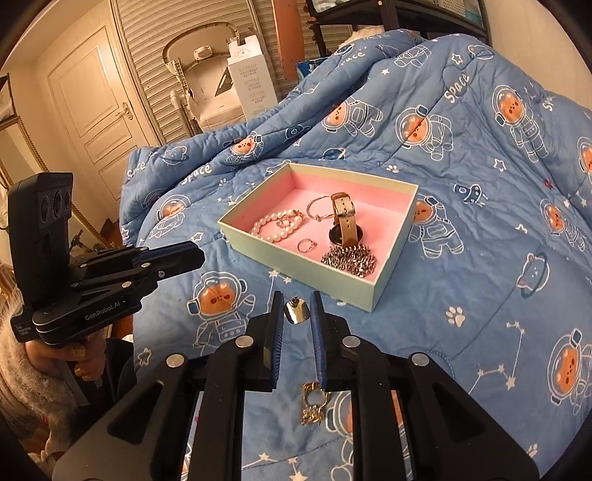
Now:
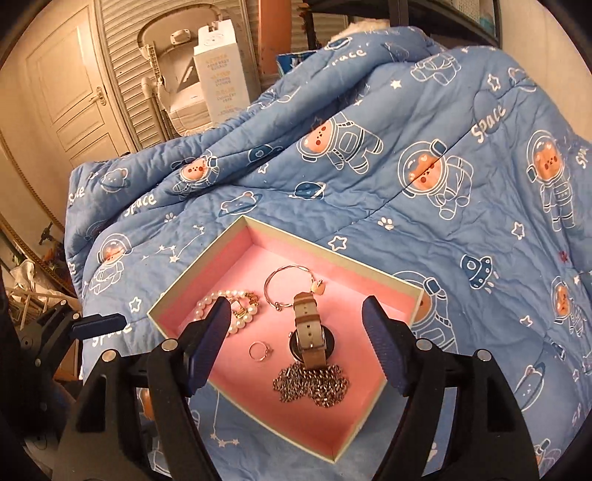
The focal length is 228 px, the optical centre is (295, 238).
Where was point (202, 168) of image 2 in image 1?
[249, 144]
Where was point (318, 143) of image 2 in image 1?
[337, 118]
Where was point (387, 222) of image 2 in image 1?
[393, 168]
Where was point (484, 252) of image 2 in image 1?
[472, 182]
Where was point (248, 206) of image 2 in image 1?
hidden
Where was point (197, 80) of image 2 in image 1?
[230, 86]
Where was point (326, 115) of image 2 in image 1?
[341, 100]
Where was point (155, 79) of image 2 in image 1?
[182, 92]
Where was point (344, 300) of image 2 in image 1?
[366, 210]
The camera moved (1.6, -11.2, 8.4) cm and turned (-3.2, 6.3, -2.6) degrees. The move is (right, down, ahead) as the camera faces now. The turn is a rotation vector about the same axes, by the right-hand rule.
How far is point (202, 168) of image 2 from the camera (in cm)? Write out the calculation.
Match in image 1: (249, 144)
Lens distortion: too large to triangulate
Depth by eye ≈ 32.4 cm
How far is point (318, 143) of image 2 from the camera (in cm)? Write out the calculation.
Match in image 1: (337, 118)
Lens distortion: too large to triangulate
Depth by eye ≈ 27.9 cm
